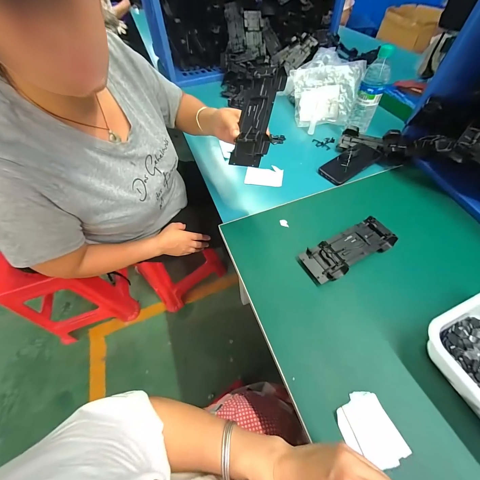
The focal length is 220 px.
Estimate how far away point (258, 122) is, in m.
0.427
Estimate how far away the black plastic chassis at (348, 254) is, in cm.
45.1
